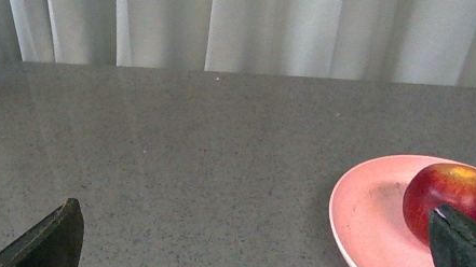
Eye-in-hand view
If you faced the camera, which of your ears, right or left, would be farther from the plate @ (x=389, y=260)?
Right.
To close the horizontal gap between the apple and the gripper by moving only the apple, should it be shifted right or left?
Left.
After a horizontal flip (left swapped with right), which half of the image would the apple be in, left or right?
Left.
